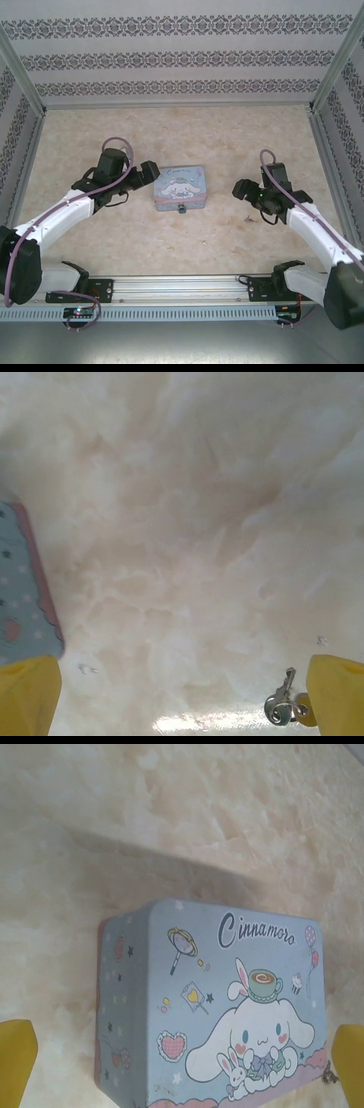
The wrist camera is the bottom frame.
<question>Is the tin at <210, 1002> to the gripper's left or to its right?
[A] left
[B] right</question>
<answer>[B]</answer>
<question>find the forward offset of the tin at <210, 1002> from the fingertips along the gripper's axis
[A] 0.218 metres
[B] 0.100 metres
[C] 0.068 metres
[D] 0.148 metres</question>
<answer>[C]</answer>
